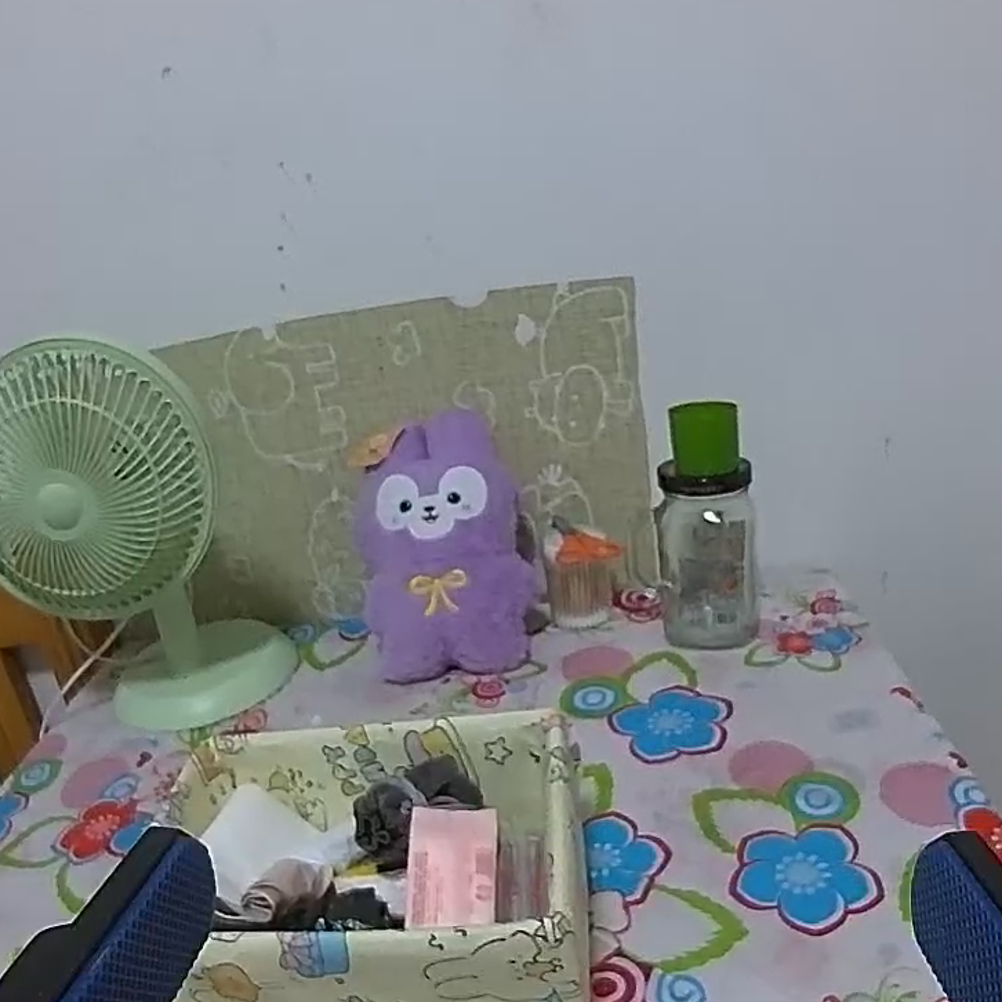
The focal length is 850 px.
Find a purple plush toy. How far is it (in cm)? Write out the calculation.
Pixel: (440, 548)
Opposite edges: (361, 556), (517, 536)
Span in pixels = √((517 - 361)² + (556 - 536)²) = 157 px
True span ≈ 12.8 cm
Distance from the camera = focal length · true span / span in pixels = 850 · 12.8 / 157 = 69.3 cm
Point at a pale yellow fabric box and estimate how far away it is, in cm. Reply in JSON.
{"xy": [431, 990], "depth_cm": 29.6}
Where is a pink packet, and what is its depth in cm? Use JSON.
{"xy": [452, 866], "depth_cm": 35.7}
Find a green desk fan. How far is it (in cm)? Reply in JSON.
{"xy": [86, 507], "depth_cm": 51.5}
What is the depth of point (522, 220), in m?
0.664
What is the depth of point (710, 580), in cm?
63.7
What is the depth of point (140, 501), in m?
0.530
